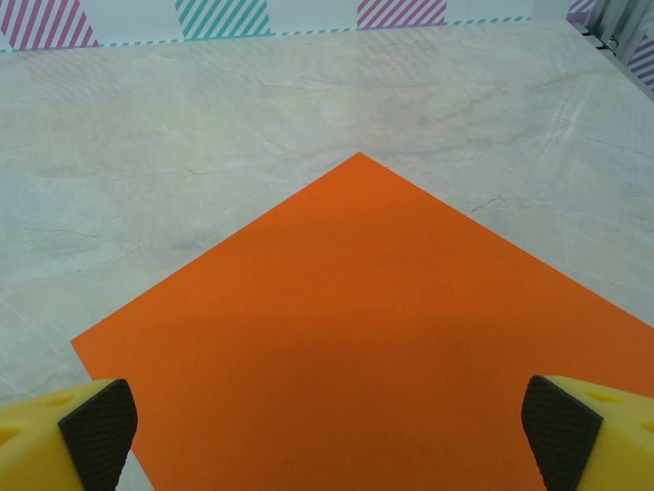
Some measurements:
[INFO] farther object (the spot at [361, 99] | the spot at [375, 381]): The spot at [361, 99].
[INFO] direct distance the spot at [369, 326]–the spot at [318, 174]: 0.108 m.
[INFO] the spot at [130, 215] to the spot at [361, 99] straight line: 0.182 m.
